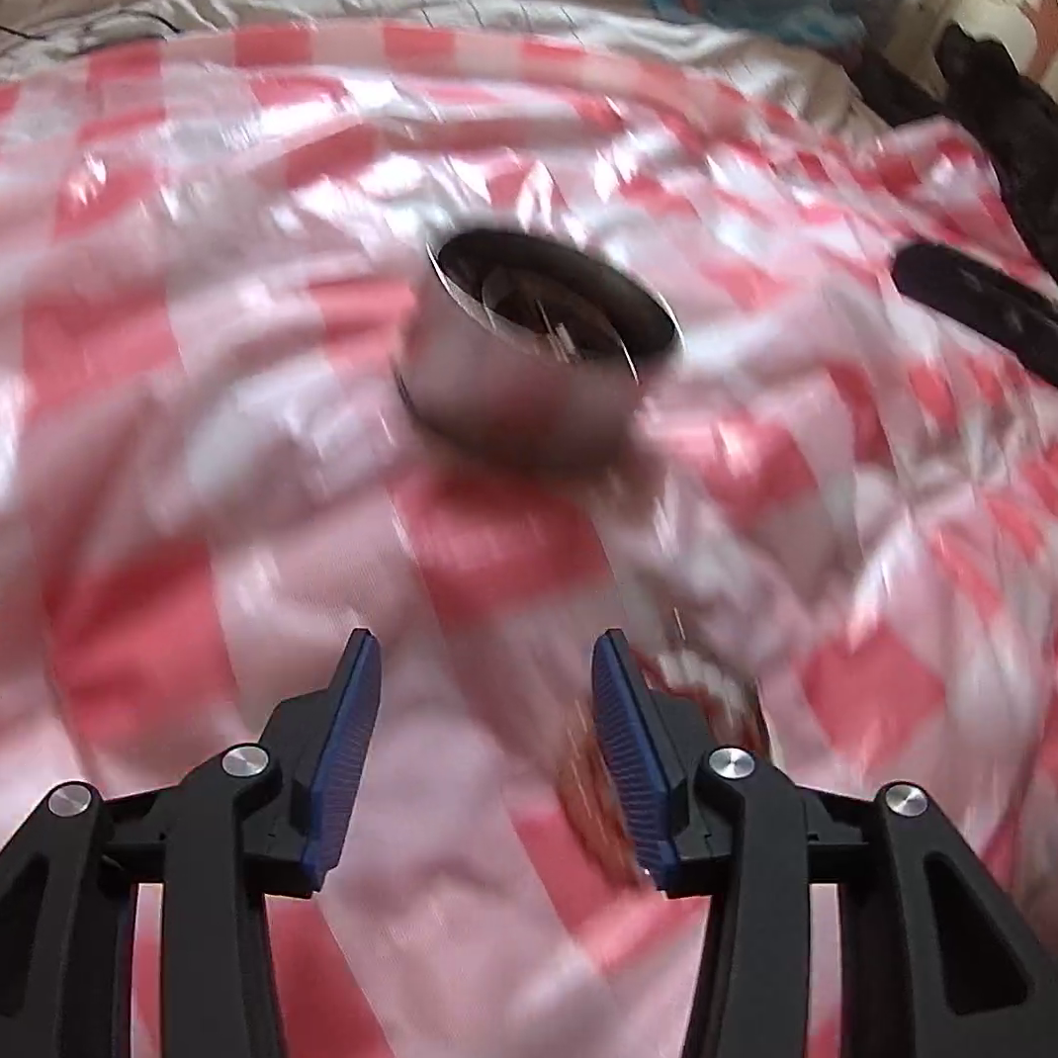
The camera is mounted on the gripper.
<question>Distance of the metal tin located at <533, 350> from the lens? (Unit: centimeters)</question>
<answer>I'd say 17.5 cm.</answer>
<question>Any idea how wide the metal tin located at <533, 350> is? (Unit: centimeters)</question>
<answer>Roughly 8.0 cm.</answer>
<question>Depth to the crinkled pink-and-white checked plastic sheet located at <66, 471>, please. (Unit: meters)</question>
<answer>The camera is 0.144 m from the crinkled pink-and-white checked plastic sheet located at <66, 471>.</answer>
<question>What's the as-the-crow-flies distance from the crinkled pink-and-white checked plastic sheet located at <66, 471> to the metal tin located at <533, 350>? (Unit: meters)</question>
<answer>It comes to 0.141 m.</answer>
